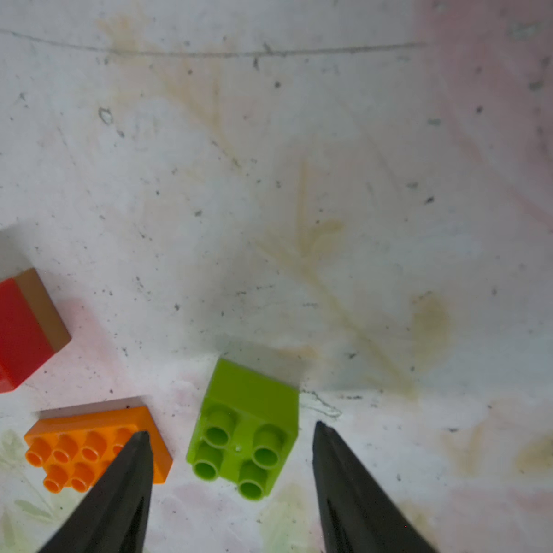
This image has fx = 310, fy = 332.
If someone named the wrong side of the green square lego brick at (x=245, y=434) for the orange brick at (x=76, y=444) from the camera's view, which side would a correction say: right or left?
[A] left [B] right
[A]
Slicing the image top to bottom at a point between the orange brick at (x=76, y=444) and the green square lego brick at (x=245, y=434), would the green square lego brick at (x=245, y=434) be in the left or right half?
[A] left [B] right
[B]
